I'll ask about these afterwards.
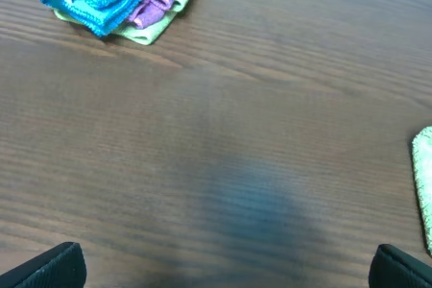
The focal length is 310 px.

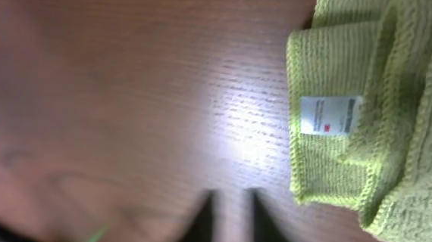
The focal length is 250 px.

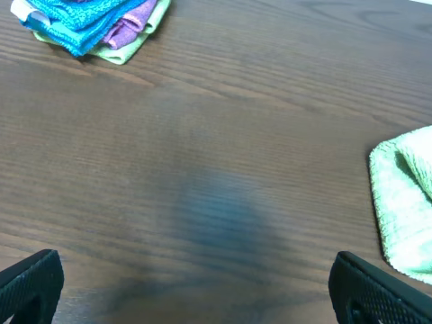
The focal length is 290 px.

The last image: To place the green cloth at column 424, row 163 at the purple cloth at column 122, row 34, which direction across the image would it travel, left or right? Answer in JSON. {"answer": "left"}
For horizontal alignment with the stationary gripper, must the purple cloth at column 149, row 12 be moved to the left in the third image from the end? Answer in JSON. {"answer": false}
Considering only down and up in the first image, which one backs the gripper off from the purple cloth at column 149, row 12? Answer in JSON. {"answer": "down"}
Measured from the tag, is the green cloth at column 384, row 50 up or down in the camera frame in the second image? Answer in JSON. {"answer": "up"}
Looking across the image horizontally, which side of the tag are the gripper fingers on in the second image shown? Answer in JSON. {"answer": "left"}
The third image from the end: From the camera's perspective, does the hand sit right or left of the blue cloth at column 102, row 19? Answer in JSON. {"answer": "right"}
